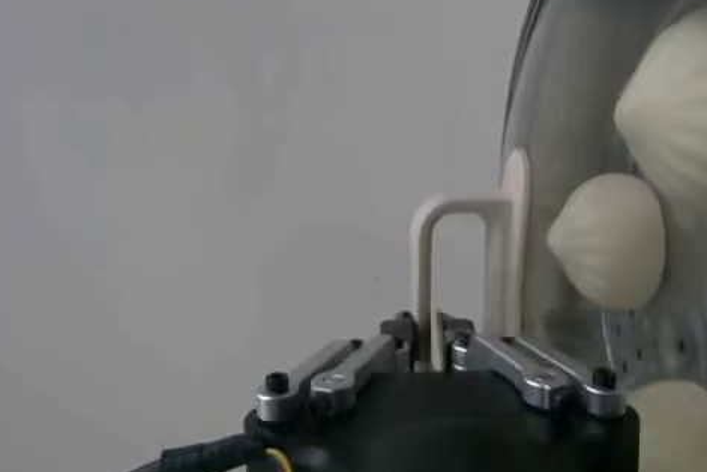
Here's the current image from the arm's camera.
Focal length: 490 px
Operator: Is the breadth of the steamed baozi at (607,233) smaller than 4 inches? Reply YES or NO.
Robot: YES
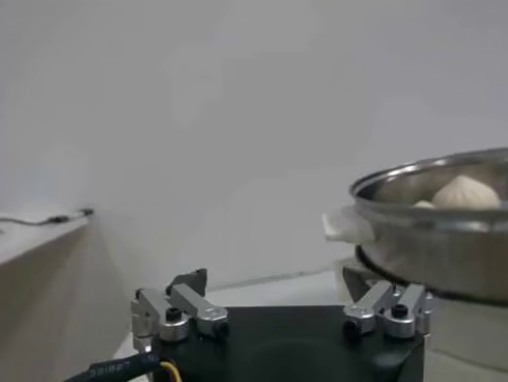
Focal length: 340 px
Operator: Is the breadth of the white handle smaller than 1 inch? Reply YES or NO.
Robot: NO
